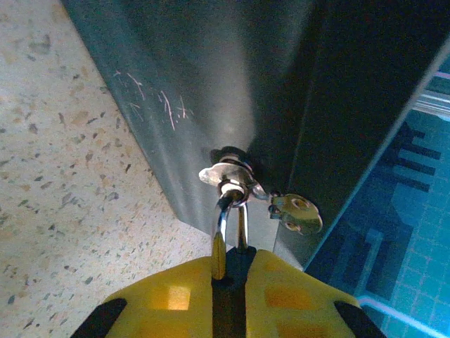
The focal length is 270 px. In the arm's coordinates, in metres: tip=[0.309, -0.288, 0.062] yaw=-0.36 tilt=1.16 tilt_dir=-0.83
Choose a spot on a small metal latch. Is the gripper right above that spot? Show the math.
Small metal latch: pixel (228, 172)
Going straight down, the gripper lands at: (115, 211)
Offset right in the picture: about 0.013 m
Offset up in the picture: about 0.036 m
Picture right, in the arm's axes = (cos(yaw), sin(yaw)) = (cos(-0.36), sin(-0.36)) = (0.936, -0.352)
Picture up, in the arm's axes = (-sin(yaw), cos(yaw)) = (0.352, 0.936)
Move = offset right * picture right + offset up * picture up = 0.013 * (0.936, -0.352) + 0.036 * (0.352, 0.936) = (0.025, 0.029) m
New position = tip + move = (0.309, -0.288) + (0.025, 0.029) = (0.334, -0.259) m
Distance to move = sqrt(0.025^2 + 0.029^2) = 0.038 m
Lined up (within 0.02 m)? 0.038 >= 0.02, so no
